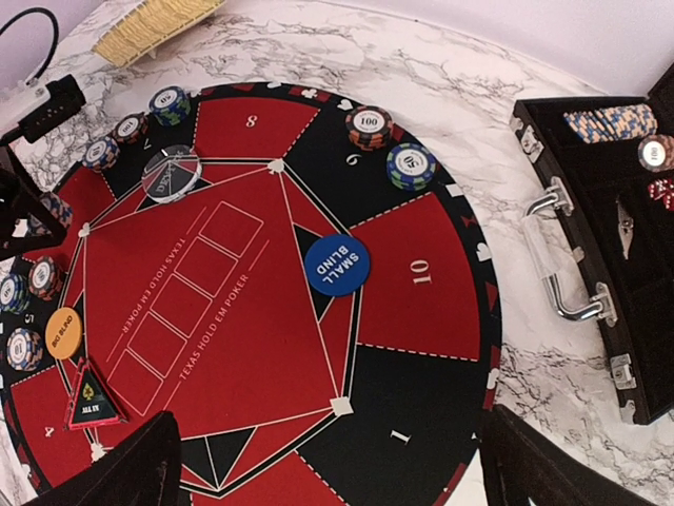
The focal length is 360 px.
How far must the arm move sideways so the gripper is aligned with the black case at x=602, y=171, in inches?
10.0in right

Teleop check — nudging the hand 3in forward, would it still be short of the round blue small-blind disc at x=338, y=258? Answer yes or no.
yes

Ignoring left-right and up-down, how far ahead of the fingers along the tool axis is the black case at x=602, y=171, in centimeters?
20.8cm

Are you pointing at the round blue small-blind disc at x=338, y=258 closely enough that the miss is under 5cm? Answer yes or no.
yes

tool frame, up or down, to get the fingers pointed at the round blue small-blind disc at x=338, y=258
down

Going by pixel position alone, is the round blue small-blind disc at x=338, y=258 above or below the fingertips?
above

